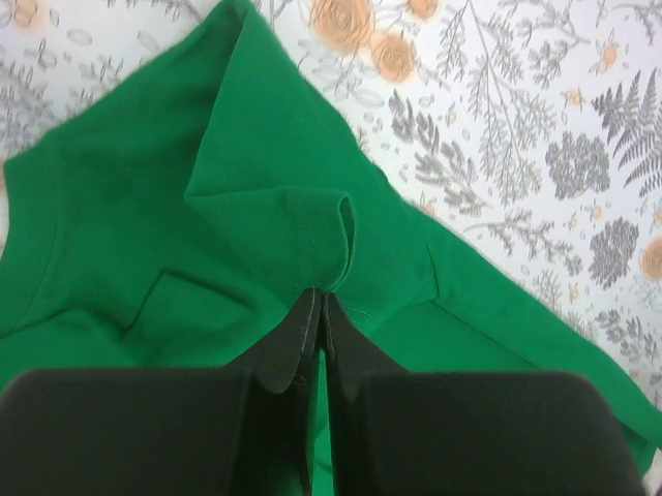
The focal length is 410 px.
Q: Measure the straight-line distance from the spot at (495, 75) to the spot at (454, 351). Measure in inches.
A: About 7.9 inches.
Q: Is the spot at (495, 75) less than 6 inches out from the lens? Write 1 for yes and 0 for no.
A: 0
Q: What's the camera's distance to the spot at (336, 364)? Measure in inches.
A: Depth: 3.2 inches.
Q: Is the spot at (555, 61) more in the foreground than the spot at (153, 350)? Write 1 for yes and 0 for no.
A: 0
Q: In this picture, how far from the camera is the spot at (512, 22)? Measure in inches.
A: That's 10.9 inches.
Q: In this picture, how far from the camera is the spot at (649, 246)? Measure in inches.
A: Somewhere near 14.4 inches.
